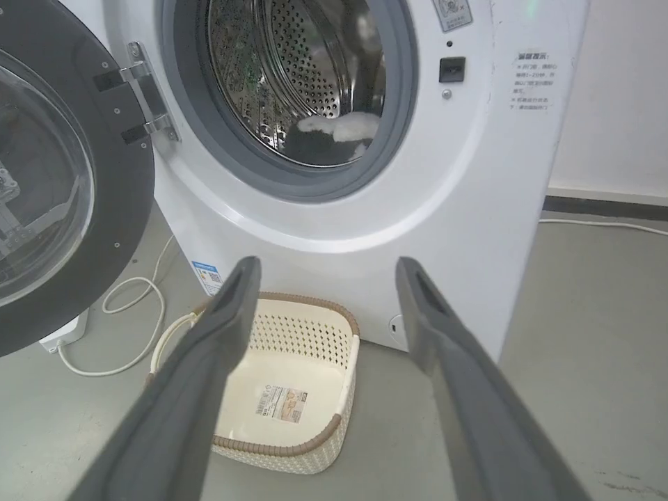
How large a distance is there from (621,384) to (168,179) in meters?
0.815

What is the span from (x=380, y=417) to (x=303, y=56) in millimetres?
654

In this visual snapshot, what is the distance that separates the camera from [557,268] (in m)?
0.748

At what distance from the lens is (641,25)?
2.003 feet

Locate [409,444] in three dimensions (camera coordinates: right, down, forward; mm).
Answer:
(114, 297, 524)

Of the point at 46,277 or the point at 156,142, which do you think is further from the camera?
the point at 156,142

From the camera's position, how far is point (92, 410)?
2.073 ft

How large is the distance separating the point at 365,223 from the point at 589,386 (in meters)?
0.451

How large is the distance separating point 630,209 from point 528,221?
26.26 inches

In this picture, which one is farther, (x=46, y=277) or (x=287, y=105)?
(x=287, y=105)

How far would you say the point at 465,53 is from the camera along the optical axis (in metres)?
0.305

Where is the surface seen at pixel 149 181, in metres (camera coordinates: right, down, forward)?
(-0.280, -0.104, 0.500)

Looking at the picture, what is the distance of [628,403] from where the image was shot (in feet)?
1.706

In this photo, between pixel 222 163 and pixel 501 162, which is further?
pixel 222 163

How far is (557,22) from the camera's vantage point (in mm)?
253

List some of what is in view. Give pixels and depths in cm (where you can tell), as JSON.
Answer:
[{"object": "door", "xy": [111, 209], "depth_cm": 45.9}, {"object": "white cable", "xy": [162, 309]}]

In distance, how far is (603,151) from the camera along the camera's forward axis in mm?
764

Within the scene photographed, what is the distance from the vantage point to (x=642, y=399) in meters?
0.522
